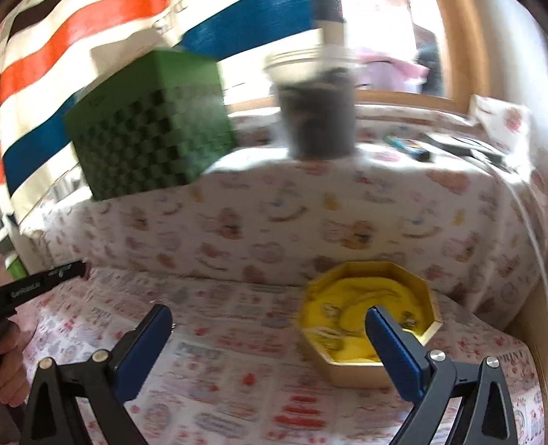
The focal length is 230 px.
- the spot at pixel x=163, y=86 camera range (millimeters): 149
- the spot at pixel x=373, y=181 depth (millimeters): 174
- the spot at pixel x=321, y=427 depth (from camera) (millimeters): 117
